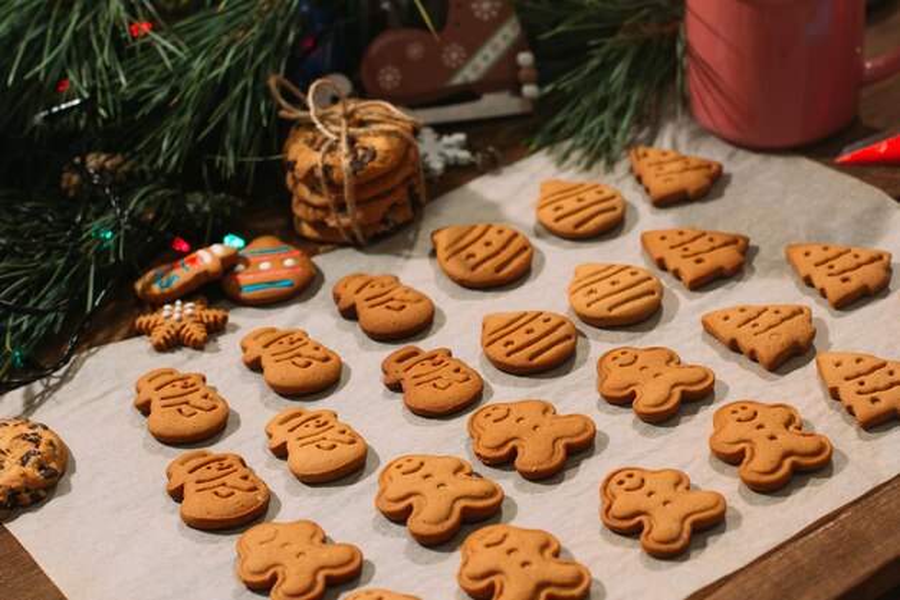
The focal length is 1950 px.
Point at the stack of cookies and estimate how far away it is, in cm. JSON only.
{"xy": [368, 180], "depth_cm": 114.5}
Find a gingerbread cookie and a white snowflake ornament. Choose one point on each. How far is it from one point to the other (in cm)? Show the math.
Gingerbread cookie: pixel (434, 495), depth ≈ 97.8 cm
White snowflake ornament: pixel (442, 151), depth ≈ 122.6 cm
Difference across the image ≈ 19.1 cm
Depth difference = 122.6 − 97.8 = 24.8 cm
Distance = √(difference across the image² + depth difference²) = √(19.1² + 24.8²) = 31.3 cm
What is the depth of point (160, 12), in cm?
120.2
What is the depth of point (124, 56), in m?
1.195
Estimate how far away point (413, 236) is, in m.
1.178
